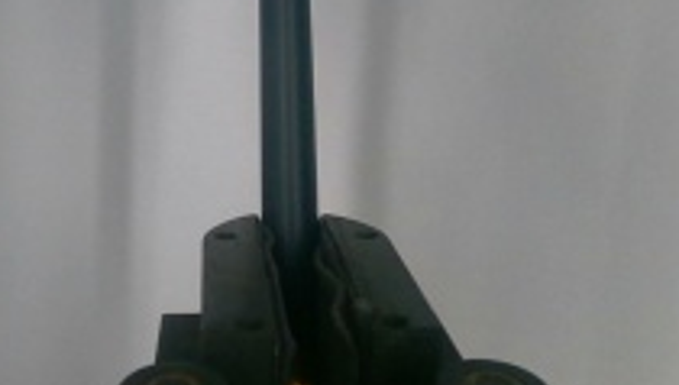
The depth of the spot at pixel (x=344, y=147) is 18.6 centimeters.
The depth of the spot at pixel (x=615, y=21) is 18.9 centimeters.
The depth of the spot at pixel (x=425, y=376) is 7.5 centimeters.
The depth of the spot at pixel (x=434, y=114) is 18.7 centimeters.
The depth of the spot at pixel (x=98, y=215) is 18.1 centimeters.
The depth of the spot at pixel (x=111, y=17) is 17.4 centimeters.
